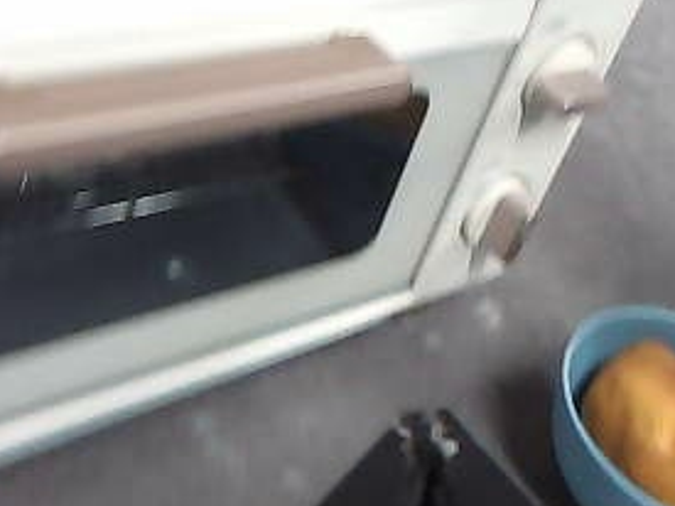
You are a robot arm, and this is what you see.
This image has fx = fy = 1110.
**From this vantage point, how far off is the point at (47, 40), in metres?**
around 0.297 metres

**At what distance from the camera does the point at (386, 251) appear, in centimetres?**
around 48.4 centimetres

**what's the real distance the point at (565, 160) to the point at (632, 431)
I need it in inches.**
around 10.6 inches

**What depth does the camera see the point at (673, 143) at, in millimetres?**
around 749 millimetres

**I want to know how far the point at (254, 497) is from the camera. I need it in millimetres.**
around 462 millimetres

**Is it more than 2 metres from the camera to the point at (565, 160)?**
no

